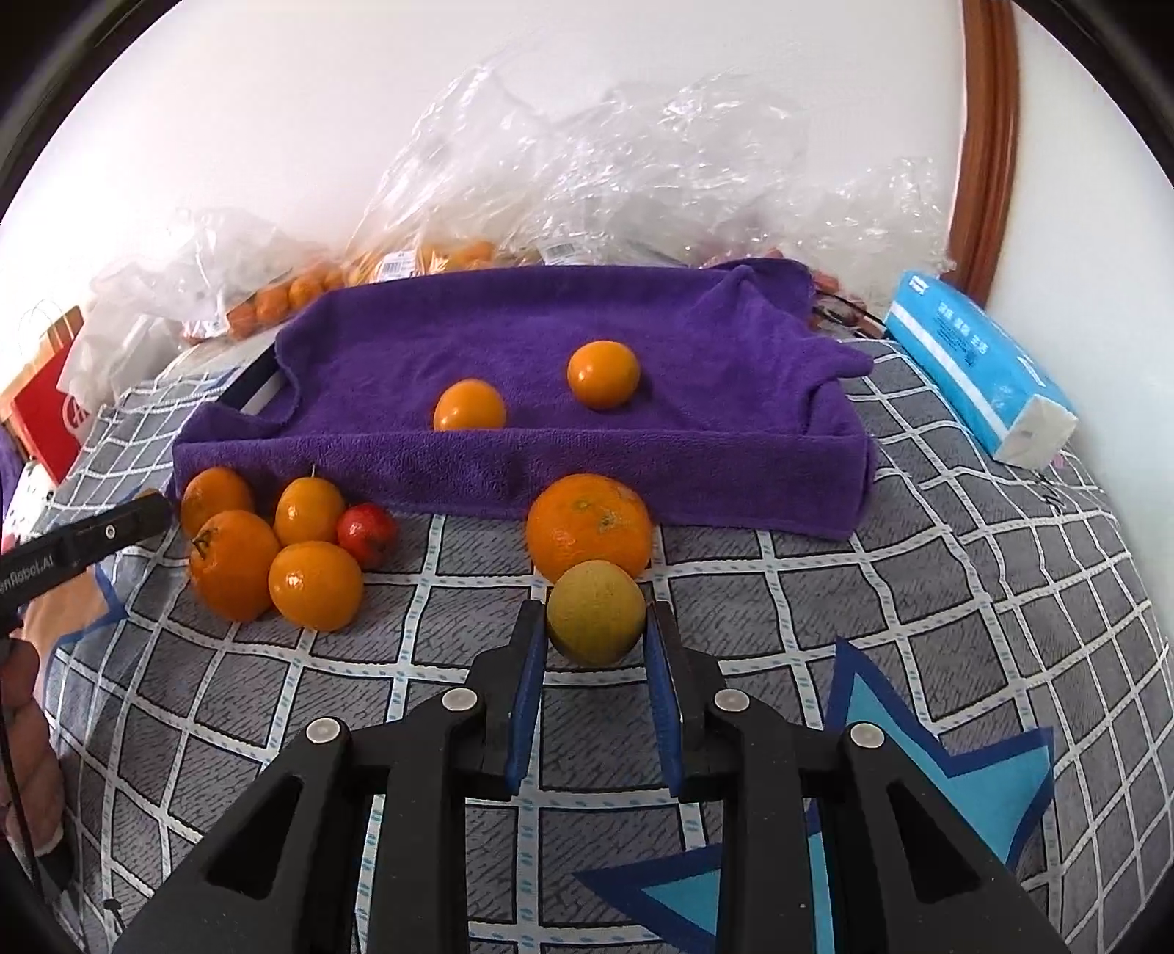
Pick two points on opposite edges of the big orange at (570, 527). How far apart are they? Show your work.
Physical size ≈ 4.1 cm
Opposite edges: (525, 530), (652, 523)
Size in the image = sqrt((652 - 525)^2 + (530 - 523)^2) = 127 px
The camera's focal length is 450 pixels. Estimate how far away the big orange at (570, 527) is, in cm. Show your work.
Distance = focal length * physical size / size in the image = 450 * 4.1 / 127 = 14.5 cm
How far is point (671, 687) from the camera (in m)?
0.08
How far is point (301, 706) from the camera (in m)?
0.11
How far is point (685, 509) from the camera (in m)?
0.17
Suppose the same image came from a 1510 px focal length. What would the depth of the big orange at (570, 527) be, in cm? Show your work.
Distance = focal length * physical size / size in the image = 1510 * 4.1 / 127 = 48.7 cm
